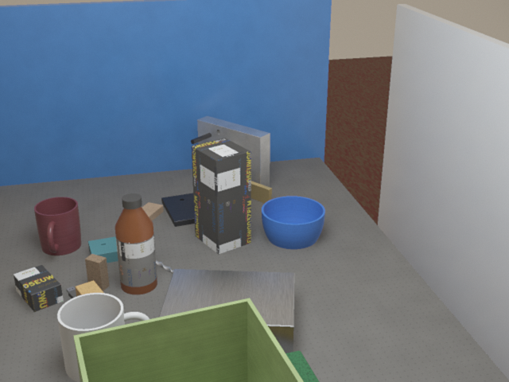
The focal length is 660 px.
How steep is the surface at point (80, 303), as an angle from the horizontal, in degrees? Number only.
90

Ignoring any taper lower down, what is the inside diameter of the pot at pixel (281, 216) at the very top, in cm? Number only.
10.9

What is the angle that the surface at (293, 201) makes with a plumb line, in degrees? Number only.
3

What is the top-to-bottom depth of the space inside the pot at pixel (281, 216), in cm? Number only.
5.1

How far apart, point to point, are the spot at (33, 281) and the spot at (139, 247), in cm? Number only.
17.7

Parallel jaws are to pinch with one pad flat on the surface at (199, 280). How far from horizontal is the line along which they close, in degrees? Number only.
90

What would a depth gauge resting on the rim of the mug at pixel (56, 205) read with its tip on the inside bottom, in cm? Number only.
7.6

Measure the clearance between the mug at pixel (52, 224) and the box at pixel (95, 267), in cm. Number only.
9.5

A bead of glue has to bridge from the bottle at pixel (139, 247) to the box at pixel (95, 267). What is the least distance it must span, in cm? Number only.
1.8

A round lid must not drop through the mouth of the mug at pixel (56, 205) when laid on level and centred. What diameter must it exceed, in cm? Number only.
6.9

